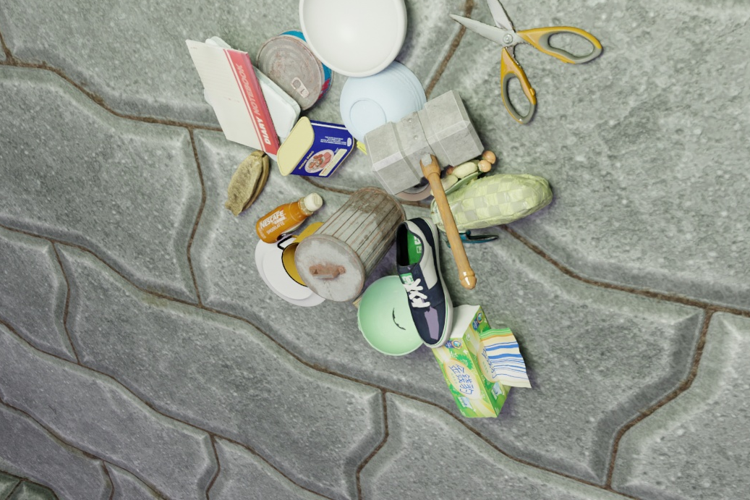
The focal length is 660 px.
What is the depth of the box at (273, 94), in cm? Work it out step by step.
Edge pixels: (214, 36), (289, 133)
Real size ≈ 22.1 cm
Size in pixels = √((289 - 214)² + (133 - 36)²) = 123 px
Distance from the camera = focal length × real size / size in pixels = 660 × 22.1 / 123 = 118.6 cm
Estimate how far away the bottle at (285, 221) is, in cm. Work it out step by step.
Edge pixels: (258, 236), (321, 196)
Real size ≈ 14.6 cm
Size in pixels = √((321 - 258)² + (236 - 196)²) = 75 px
Distance from the camera = focal length × real size / size in pixels = 660 × 14.6 / 75 = 128.5 cm
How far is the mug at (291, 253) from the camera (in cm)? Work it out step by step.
Edge pixels: (318, 222), (301, 285)
Real size ≈ 12.9 cm
Size in pixels = √((318 - 301)² + (285 - 222)²) = 65 px
Distance from the camera = focal length × real size / size in pixels = 660 × 12.9 / 65 = 131.0 cm
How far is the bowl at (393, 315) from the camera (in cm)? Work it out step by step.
Edge pixels: (377, 279), (403, 355)
Real size ≈ 15.5 cm
Size in pixels = √((403 - 377)² + (355 - 279)²) = 80 px
Distance from the camera = focal length × real size / size in pixels = 660 × 15.5 / 80 = 127.9 cm
